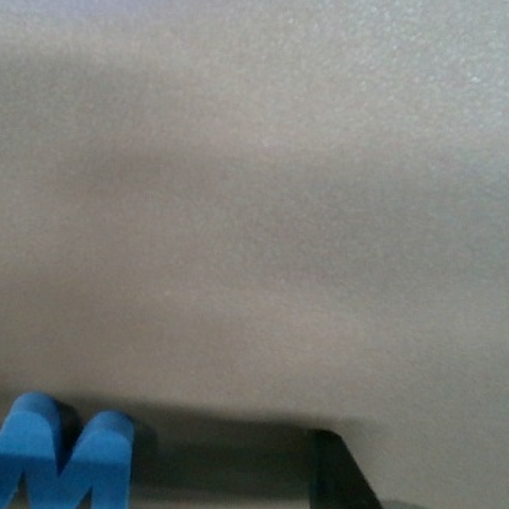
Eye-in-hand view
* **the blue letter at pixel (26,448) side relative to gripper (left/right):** left
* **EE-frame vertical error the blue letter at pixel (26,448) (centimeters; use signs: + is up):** +1.7
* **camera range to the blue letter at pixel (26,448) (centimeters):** 13.3
